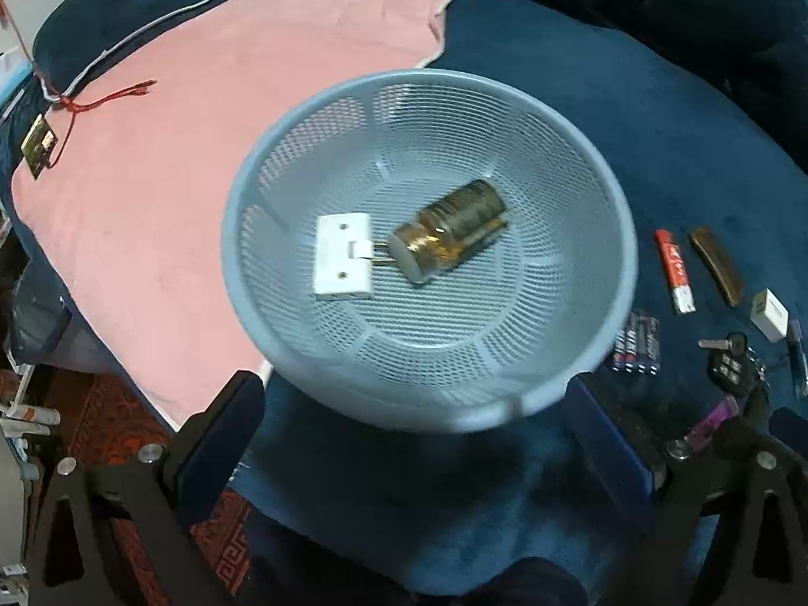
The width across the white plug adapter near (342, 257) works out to 4 centimeters.
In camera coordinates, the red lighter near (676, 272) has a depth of 26 centimeters.
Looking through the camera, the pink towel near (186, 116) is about 31 centimeters away.
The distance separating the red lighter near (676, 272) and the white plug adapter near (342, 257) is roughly 28 centimeters.
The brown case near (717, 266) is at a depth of 28 centimeters.
